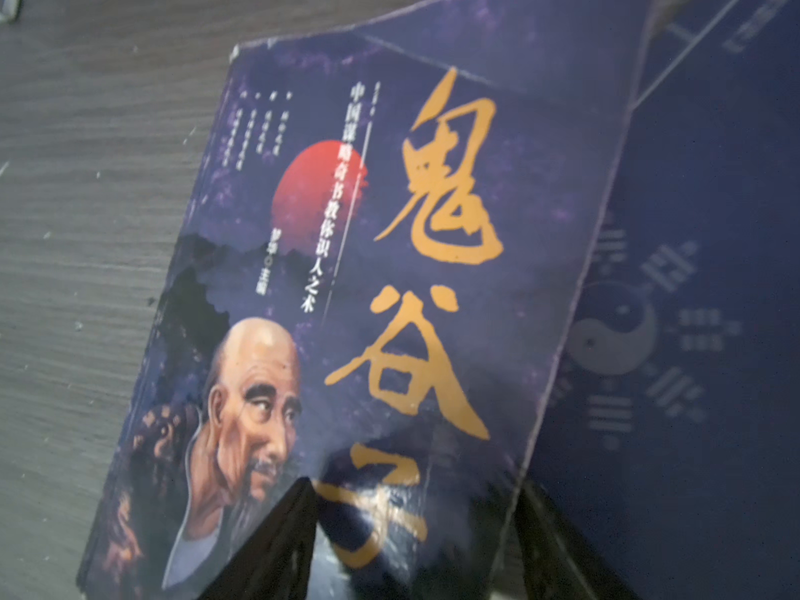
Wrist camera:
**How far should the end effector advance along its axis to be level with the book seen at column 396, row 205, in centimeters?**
4.2

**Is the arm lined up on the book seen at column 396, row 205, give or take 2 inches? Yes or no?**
no

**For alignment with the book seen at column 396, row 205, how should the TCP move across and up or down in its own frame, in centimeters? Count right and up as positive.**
-0.5, 6.6

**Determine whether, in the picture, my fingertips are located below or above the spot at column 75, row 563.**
above

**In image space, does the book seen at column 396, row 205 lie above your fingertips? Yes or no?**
yes

